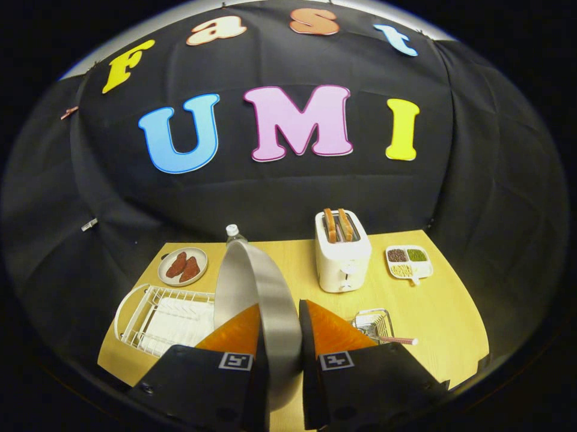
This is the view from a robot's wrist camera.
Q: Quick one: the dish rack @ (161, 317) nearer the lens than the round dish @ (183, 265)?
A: Yep
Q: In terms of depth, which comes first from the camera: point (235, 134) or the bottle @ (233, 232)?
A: The bottle @ (233, 232)
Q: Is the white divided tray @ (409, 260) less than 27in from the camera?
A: Yep
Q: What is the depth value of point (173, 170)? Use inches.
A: 24.8in
